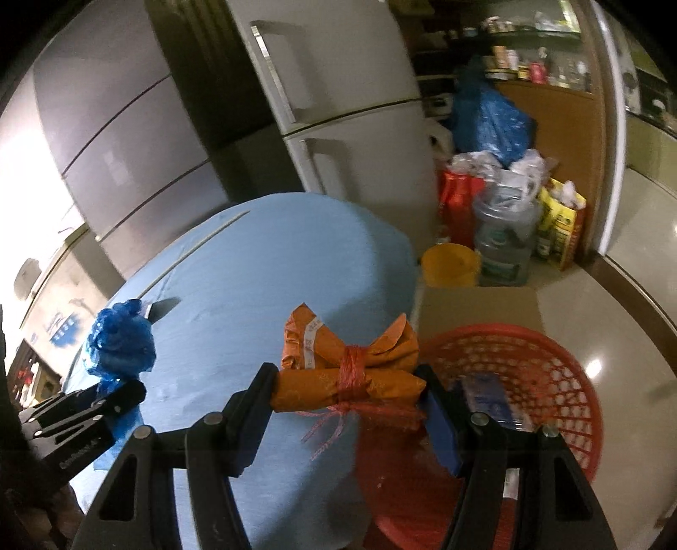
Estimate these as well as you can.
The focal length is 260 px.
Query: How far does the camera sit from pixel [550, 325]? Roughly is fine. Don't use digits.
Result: seventy-three centimetres
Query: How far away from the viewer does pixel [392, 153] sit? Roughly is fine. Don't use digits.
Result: eighty-one centimetres
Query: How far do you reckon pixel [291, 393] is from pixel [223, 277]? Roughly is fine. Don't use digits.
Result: thirty-four centimetres
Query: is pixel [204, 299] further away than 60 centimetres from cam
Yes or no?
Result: no
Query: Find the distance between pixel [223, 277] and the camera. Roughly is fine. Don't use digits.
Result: thirty-nine centimetres
